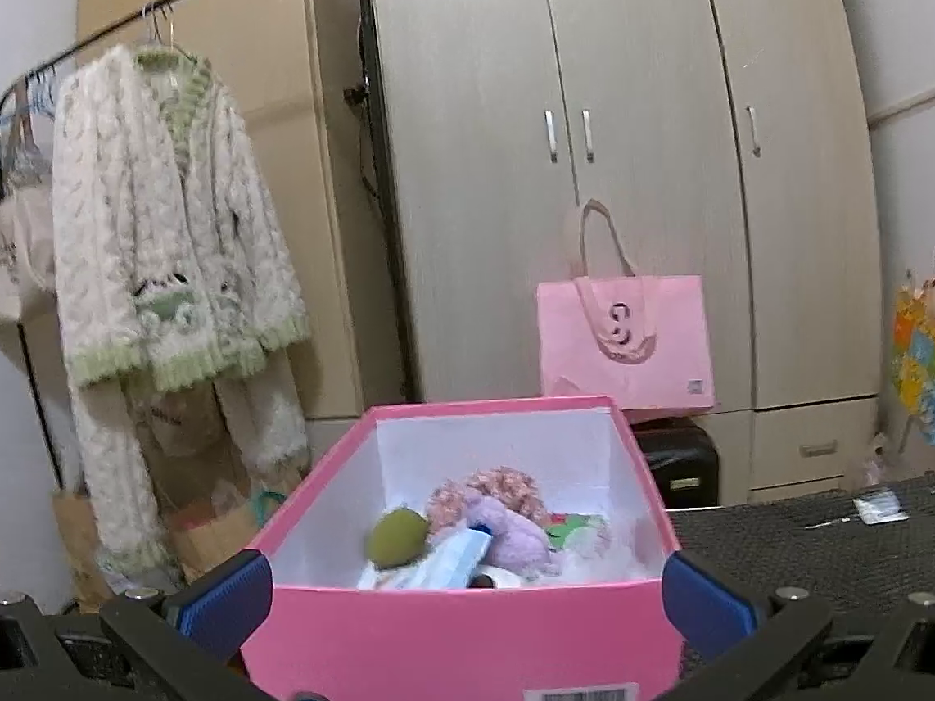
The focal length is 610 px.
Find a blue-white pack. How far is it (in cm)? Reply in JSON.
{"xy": [453, 558], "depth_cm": 30.6}
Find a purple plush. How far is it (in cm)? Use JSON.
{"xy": [512, 530], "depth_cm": 34.5}
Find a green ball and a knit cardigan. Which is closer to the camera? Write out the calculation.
Green ball: pixel (398, 536), depth ≈ 46.4 cm
Knit cardigan: pixel (167, 235), depth ≈ 93.8 cm
Compare the depths: 46.4 < 93.8
Closer to the camera: green ball
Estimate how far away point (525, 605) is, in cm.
23.4
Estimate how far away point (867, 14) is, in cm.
91.3
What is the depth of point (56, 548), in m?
1.303
